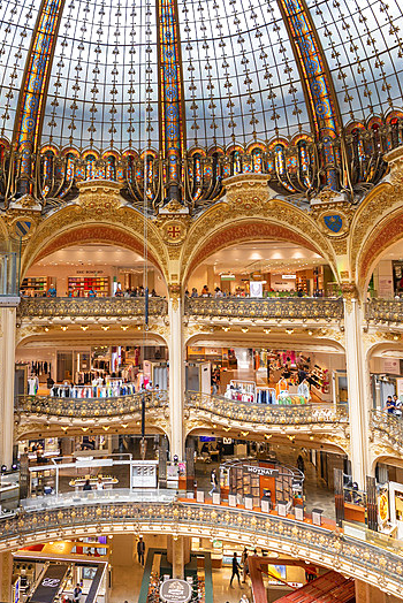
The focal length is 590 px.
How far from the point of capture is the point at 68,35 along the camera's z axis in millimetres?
29052

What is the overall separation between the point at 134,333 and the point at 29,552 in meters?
13.1

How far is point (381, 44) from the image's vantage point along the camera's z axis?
27.0m

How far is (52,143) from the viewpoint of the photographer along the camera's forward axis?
1240 inches

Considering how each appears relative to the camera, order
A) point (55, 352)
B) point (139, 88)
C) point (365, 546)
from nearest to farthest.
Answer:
point (365, 546)
point (139, 88)
point (55, 352)

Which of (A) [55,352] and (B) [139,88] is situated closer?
(B) [139,88]

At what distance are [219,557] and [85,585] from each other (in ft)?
26.6

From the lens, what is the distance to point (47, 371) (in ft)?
123

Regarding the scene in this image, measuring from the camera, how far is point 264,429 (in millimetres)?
31238

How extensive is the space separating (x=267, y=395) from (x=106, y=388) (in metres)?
8.76

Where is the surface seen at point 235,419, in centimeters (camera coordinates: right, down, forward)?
(166, 602, 3190)

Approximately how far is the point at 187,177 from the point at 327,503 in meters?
18.5

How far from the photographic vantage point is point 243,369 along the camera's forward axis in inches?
1375

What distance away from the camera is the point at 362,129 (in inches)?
1147

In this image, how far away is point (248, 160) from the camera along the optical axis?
3169 centimetres

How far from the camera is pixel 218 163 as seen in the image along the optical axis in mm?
32367

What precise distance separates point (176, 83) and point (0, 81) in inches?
371

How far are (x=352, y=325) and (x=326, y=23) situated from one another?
14872 mm

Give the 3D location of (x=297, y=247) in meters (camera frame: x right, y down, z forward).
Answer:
(5.77, -3.40, 36.47)

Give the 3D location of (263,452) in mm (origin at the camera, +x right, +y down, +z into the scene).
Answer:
(3665, 9209, 38355)

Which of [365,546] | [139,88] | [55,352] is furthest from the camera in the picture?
[55,352]

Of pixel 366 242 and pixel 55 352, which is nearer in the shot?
pixel 366 242
